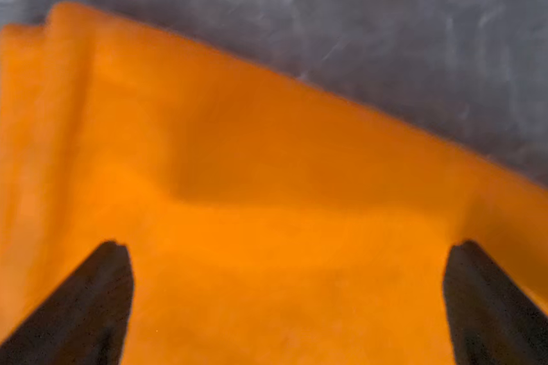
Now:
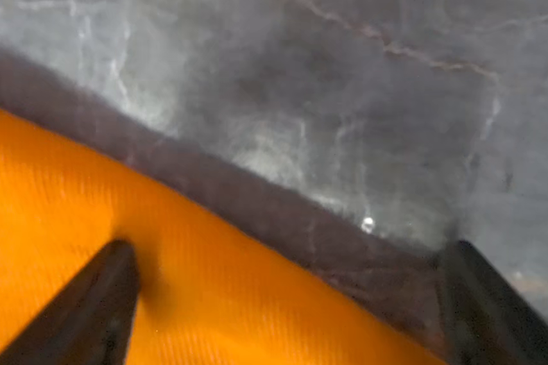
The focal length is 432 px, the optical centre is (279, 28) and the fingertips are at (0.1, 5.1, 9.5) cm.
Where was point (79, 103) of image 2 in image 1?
[261, 31]
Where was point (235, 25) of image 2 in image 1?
out of view
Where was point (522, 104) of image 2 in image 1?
out of view
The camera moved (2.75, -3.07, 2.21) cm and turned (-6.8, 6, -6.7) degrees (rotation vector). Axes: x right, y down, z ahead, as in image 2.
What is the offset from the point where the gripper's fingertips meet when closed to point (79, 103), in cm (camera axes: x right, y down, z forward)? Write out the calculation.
Same point in image 1: (261, 31)
Lens distortion: small
With the camera's turn undone = (261, 31) rotated by (6.8, -6, 6.7) degrees = (218, -25)
Disparity in x = 218 - 79 = 139 px
Pixels from centre = 218 - 279 = -61 px
Depth = (focal length · move right - pixels from centre · move ahead) / disparity = (432 · 2.75 - (-61) · 2.21) / 139 = (1188 - (-134.81)) / 139 = 1322.81 / 139 = 9.5 cm
Right of the camera = (x - centre x) · depth / focal length = (79 - 279) · 9.5 / 432 = -4.4 cm
Down from the camera = (y - centre y) · depth / focal length = (103 - 28) · 9.5 / 432 = 1.6 cm
Offset = (right, down, depth) - fingertips = (-4.4, 1.6, 9.5) - (0.1, 5.1, 9.5) = (-4.5, -3.5, 0.0) cm
Would closing now pinch that exact spot? no
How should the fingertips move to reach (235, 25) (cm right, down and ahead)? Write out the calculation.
Same point in image 1: out of view, so can't triangulate
Depth by eye ≈ 8.9 cm
Right of the camera = (x - centre x) · depth / focal length = (235 - 279) · 8.9 / 432 = -0.9 cm
Down from the camera = (y - centre y) · depth / focal length = (25 - 28) · 8.9 / 432 = -0.1 cm
Offset = (right, down, depth) - fingertips = (-0.9, -0.1, 8.9) - (0.1, 5.1, 9.5) = (-1.0, -5.2, -0.6) cm
Would closing now pinch that exact spot? no
